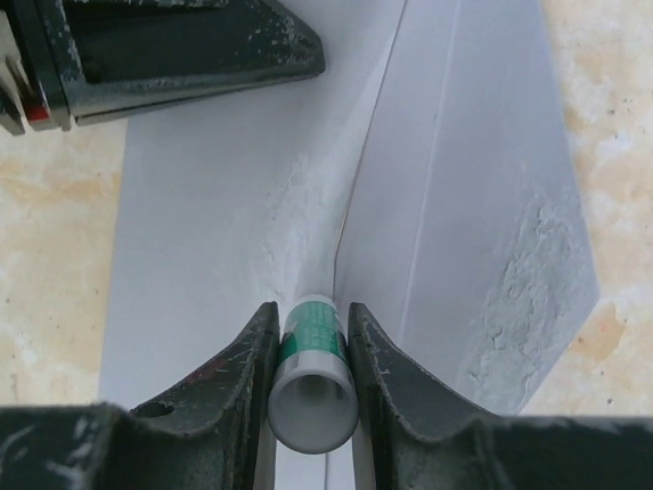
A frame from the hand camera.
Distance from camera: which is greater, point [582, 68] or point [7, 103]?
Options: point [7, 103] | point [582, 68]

point [582, 68]

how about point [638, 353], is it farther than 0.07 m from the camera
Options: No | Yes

Yes

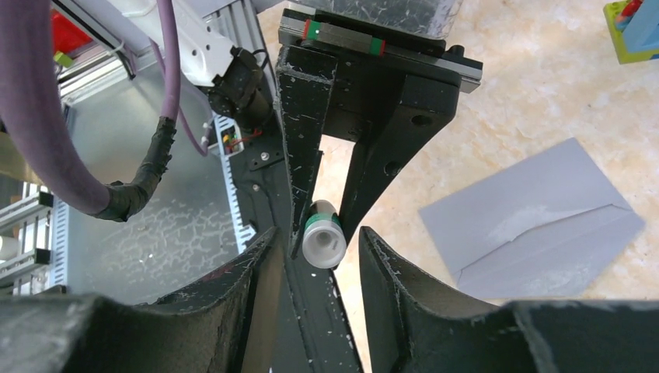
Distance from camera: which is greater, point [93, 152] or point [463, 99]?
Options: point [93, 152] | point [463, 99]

point [93, 152]

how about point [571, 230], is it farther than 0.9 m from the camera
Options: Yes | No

No

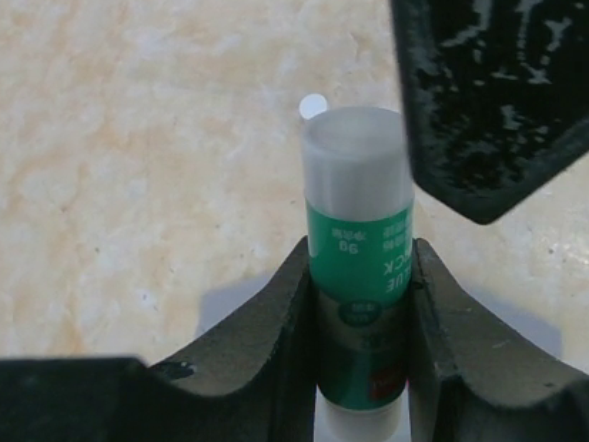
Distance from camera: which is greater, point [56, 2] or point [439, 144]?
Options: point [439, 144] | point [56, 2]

point [56, 2]

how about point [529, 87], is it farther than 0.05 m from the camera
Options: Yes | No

Yes

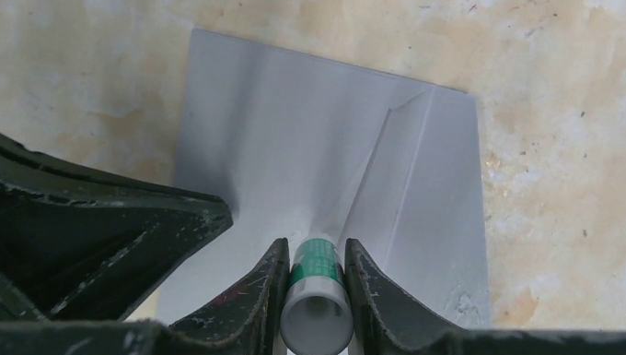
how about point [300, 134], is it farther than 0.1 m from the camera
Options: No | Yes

Yes

